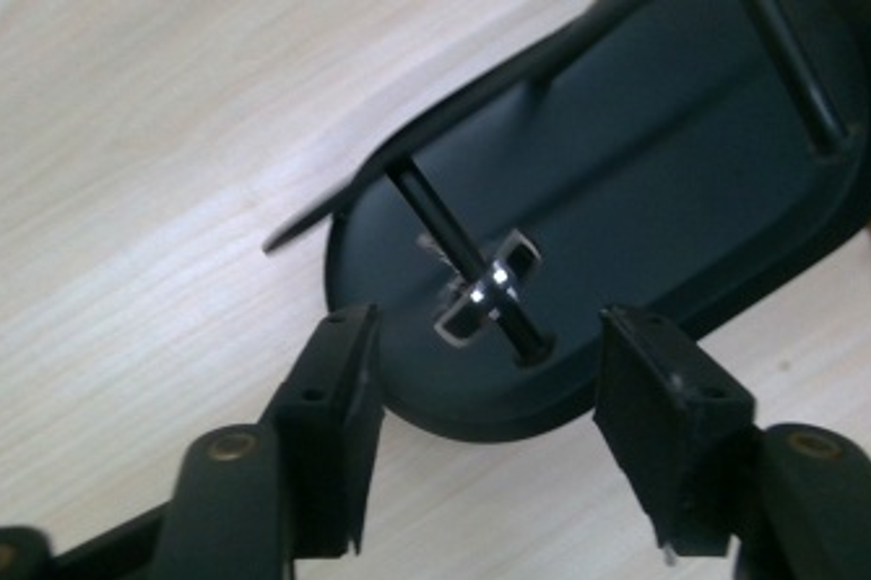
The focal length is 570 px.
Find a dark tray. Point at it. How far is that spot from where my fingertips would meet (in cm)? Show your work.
Where the fingertips would meet: pixel (485, 349), depth ≈ 11.4 cm
Dark tray: pixel (682, 141), depth ≈ 27.6 cm
Forward = object depth - fingertip depth = 27.6 - 11.4 = 16.2 cm
Right of the fingertips ≈ 11.1 cm
Down from the fingertips ≈ -9.1 cm
Distance = √(forward² + right² + down²) = √(16.2² + 11.1² + (-9.1)²) = 21.6 cm
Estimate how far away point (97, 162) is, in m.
0.26
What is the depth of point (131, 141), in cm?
25.6
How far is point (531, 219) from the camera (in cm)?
27.4
